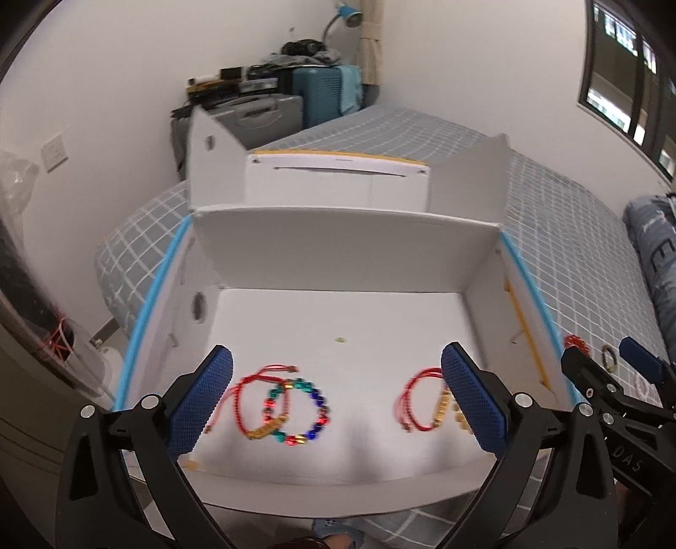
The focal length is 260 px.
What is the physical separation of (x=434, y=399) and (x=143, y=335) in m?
0.268

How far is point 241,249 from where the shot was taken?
260mm

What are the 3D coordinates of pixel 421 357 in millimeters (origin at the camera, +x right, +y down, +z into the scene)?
(95, 88, 267)

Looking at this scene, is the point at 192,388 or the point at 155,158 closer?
the point at 192,388

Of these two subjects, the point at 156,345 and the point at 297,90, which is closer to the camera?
the point at 156,345

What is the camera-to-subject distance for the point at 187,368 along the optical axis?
0.207m

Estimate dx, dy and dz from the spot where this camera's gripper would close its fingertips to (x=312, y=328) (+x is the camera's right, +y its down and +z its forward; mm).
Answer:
(-26, 22, 152)

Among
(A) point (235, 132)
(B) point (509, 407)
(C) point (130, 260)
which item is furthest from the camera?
(A) point (235, 132)

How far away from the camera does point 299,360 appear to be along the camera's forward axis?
25.7cm

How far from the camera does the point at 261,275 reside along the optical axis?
0.960ft

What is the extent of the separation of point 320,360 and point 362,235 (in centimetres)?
13.4

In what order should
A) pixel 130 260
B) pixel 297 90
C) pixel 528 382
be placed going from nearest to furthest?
1. pixel 528 382
2. pixel 130 260
3. pixel 297 90

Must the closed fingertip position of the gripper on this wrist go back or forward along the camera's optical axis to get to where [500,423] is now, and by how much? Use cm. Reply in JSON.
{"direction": "back", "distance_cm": 7.3}

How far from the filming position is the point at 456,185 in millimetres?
353

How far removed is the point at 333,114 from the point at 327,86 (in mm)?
140

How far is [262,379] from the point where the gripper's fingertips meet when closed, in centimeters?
14.1

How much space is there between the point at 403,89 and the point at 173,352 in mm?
1366

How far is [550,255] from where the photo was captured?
453 mm

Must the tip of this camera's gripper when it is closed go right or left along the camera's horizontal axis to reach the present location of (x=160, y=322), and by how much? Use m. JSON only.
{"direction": "left", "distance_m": 0.133}

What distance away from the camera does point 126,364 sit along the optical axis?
12.2cm

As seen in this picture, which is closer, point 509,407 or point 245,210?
point 509,407

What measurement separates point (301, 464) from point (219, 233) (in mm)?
235

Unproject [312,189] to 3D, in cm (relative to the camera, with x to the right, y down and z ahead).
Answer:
(-4.2, -15.4, 43.8)

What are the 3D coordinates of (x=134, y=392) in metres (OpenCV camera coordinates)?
(-0.133, 0.076, 0.120)

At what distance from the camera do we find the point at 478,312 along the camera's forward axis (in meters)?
0.292

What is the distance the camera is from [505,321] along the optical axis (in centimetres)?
23.3

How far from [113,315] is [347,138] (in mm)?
817
